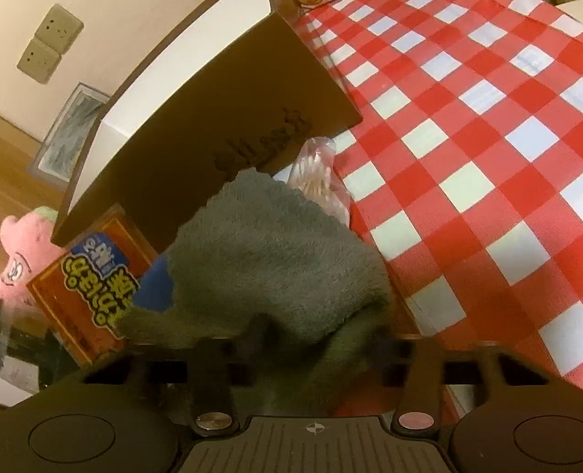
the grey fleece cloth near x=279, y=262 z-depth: 197 millimetres
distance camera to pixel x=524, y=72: 188 millimetres
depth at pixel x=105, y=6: 484 millimetres
